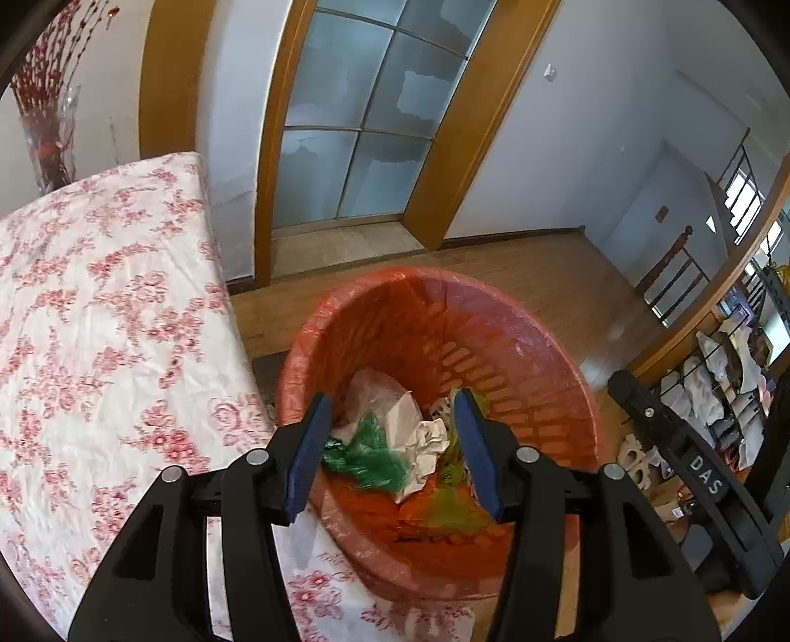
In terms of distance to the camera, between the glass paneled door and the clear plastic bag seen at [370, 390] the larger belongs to the glass paneled door.
